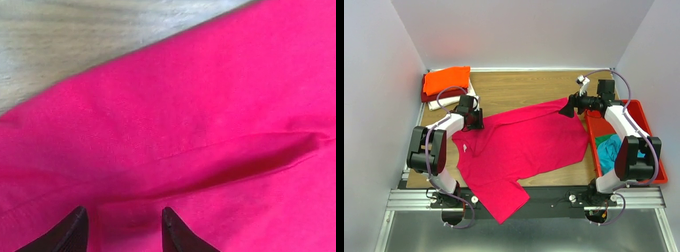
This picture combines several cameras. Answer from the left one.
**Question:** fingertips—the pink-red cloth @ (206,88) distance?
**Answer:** I estimate 6.8 centimetres.

